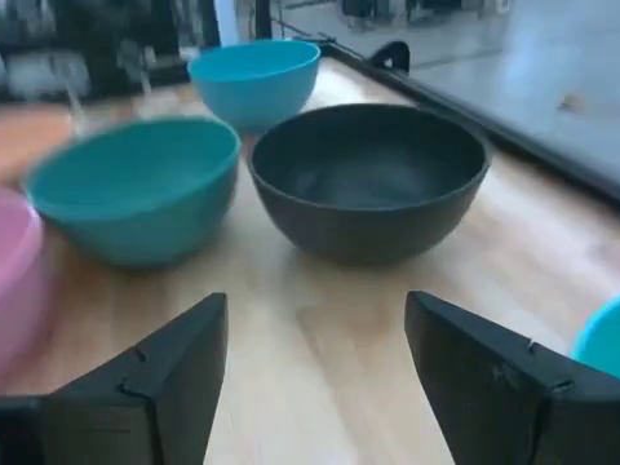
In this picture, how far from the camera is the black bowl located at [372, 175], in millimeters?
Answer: 338 mm.
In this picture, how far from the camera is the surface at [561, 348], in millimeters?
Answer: 226 mm.
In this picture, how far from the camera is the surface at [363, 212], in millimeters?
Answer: 221 mm.
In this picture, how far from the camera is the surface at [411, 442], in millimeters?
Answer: 193 mm.
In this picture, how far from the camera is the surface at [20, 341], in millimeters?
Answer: 233 mm.
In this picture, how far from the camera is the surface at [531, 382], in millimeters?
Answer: 64 mm.
